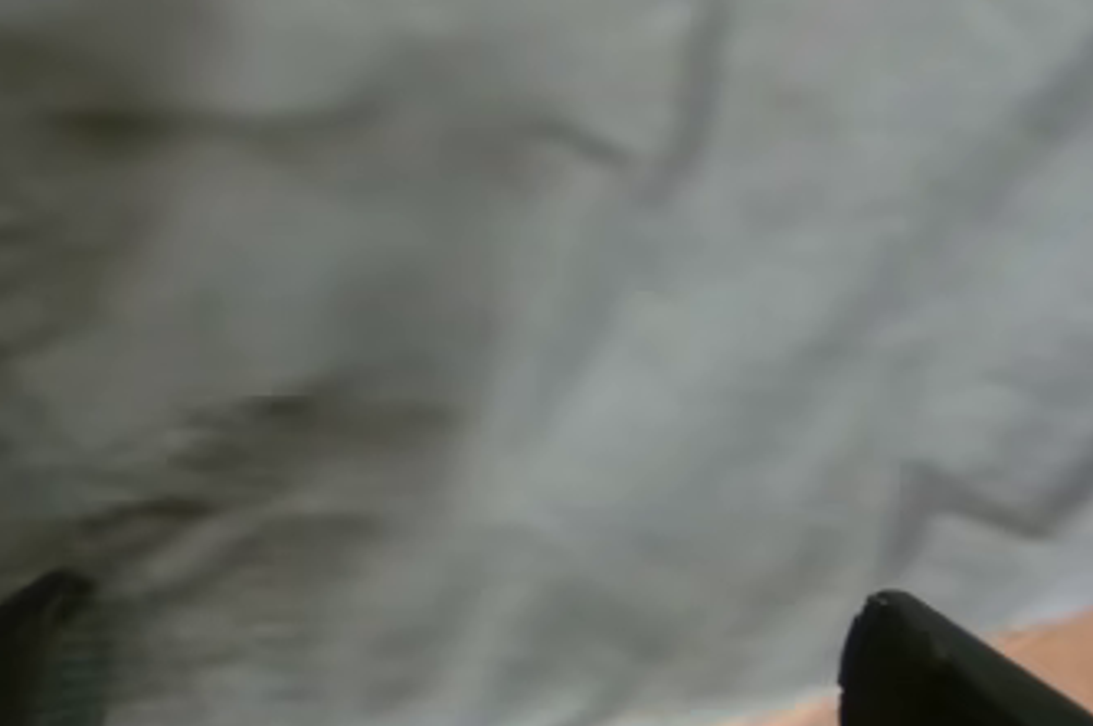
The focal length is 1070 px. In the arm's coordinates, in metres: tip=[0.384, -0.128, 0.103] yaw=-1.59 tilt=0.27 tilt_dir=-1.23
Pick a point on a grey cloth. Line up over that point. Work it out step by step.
Grey cloth: pixel (521, 168)
Going straight down, the gripper lands at: (326, 229)
Offset right in the image ≈ 0.037 m
Offset up in the image ≈ 0.010 m
Image right, in the arm's axes = (cos(yaw), sin(yaw)) = (cos(-1.59), sin(-1.59)) = (-0.019, -1.000)
Image up, in the arm's axes = (-sin(yaw), cos(yaw)) = (1.000, -0.019)
Move = offset right × image right + offset up × image up = 0.037 × (-0.019, -1.000) + 0.010 × (1.000, -0.019) = (0.009, -0.037) m
Goal = tip + move = (0.384, -0.128) + (0.009, -0.037) = (0.393, -0.165) m
Length of the move = √(0.009² + (-0.037)²) = 0.038 m
Lined up before moving (within 0.02 m)? 0.038 ≥ 0.02, so no
